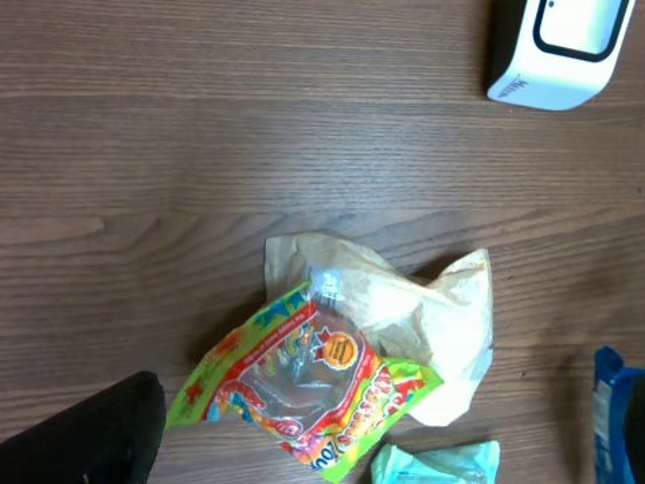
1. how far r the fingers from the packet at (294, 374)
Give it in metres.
0.213
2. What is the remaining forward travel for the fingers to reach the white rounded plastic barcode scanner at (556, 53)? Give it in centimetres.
29.0
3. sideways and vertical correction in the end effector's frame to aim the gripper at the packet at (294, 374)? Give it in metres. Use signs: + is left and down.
0.062, 0.135
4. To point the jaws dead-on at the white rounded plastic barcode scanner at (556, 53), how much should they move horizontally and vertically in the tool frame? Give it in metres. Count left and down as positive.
-0.129, -0.057
